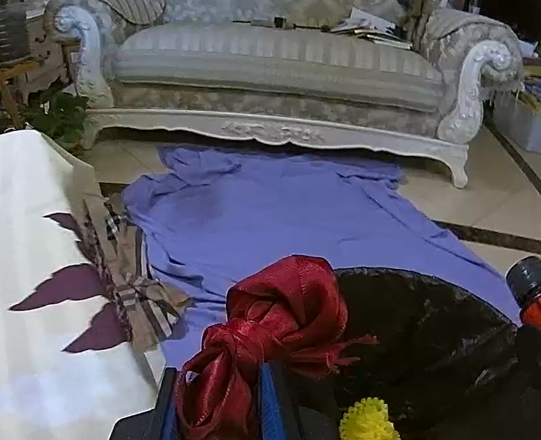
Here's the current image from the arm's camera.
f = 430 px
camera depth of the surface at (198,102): 159.1 cm
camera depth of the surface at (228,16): 191.9 cm
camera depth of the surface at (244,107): 159.3 cm
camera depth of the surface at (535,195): 175.4 cm
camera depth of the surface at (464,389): 32.1 cm
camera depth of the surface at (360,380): 36.5 cm
